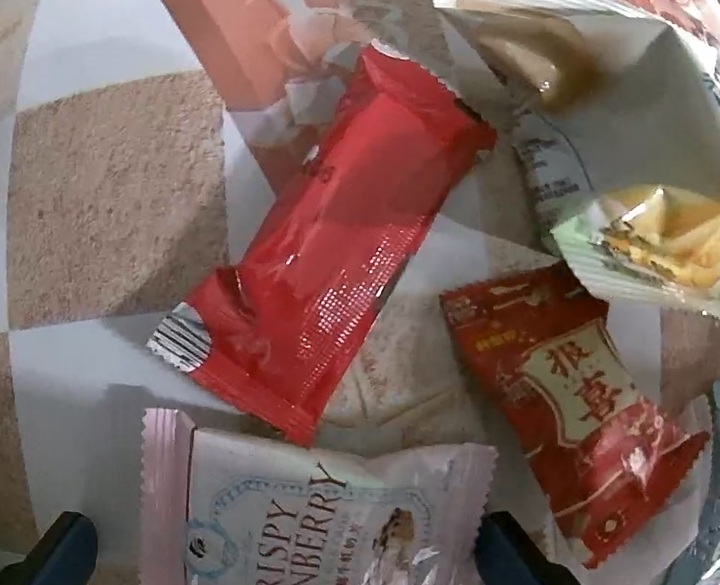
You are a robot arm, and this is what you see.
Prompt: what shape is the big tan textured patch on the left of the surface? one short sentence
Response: It's roughly square.

Prompt: Which lies at a shorter distance from the camera: pixel x=628, y=343 or pixel x=29, y=355? Answer in a sentence.
Response: Out of pixel x=628, y=343 and pixel x=29, y=355, closest to the camera is pixel x=29, y=355.

Prompt: Can you tell how far the pink Crispy Cranberry packet located at x=310, y=540 is from the camera? Answer in a sentence.
Response: In this image, the depth of the pink Crispy Cranberry packet located at x=310, y=540 is roughly 8.1 centimetres.

Prompt: Find the depth of pixel x=510, y=175. Answer in a sentence.
Response: The camera sees pixel x=510, y=175 at a depth of 9.9 centimetres.

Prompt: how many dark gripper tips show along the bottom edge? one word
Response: Two

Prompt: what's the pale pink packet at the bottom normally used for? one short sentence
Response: It's used to wrap a snack and keep it fresh.

